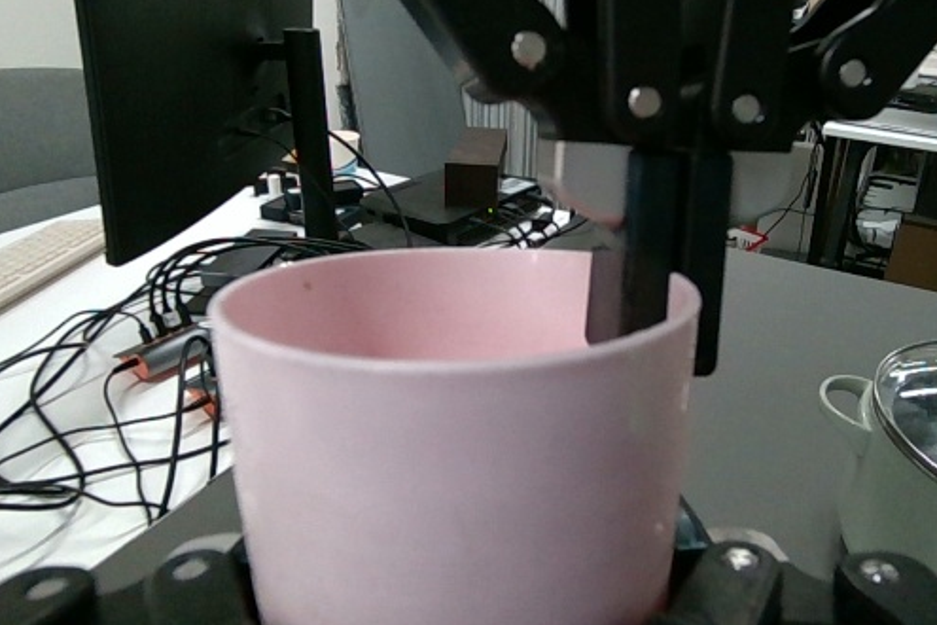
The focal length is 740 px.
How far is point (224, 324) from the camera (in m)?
0.086
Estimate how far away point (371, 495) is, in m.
0.078
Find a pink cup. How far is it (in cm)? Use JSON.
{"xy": [460, 472], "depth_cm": 7.7}
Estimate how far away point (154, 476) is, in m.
0.623
